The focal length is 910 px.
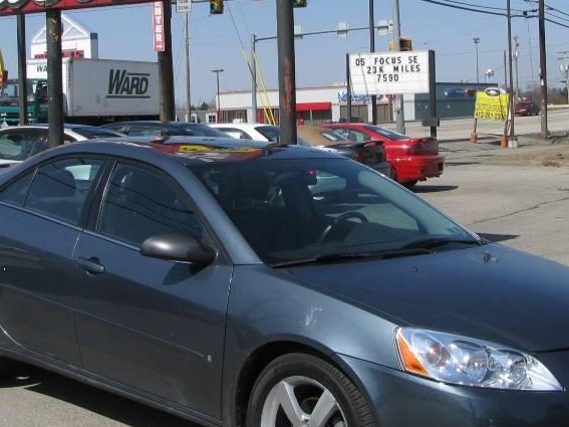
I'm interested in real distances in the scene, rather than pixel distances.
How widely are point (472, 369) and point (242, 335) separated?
3.44 ft

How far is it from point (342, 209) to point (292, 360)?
124 cm

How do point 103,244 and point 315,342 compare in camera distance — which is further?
point 103,244

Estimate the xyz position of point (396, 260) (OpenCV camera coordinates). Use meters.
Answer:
(0.54, 0.23, 4.40)

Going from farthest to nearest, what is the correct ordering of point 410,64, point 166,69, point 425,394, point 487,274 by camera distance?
point 410,64 → point 166,69 → point 487,274 → point 425,394

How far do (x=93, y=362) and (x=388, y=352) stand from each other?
1.90m

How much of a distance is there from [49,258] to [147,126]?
11.2 meters

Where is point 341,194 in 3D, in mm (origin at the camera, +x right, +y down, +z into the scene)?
(317, -106, 5010)

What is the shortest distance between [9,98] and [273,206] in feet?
117

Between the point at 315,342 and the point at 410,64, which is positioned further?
the point at 410,64

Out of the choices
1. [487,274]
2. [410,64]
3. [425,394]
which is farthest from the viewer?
[410,64]

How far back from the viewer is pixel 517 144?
41405 mm

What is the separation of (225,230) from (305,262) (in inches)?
16.4

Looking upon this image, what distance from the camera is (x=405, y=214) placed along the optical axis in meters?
5.13

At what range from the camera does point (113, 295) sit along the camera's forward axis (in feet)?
15.3

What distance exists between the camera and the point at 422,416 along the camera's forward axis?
3515 millimetres

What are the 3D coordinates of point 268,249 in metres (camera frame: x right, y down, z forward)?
(-0.08, 0.17, 4.31)

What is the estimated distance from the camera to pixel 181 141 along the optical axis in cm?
548

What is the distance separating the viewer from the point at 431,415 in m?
3.50

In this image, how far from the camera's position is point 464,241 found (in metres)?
5.03

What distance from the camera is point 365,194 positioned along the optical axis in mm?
5143

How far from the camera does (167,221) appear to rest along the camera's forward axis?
4.62m

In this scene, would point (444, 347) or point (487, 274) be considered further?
point (487, 274)
